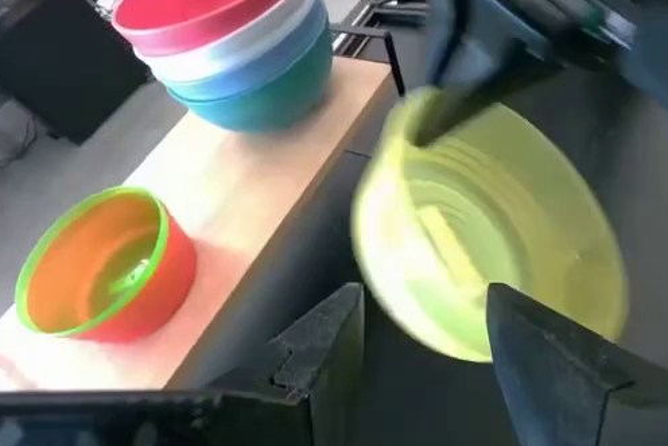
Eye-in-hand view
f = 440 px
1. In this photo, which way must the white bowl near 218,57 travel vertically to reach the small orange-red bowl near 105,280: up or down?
down
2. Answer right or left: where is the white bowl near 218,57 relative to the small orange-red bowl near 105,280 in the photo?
right
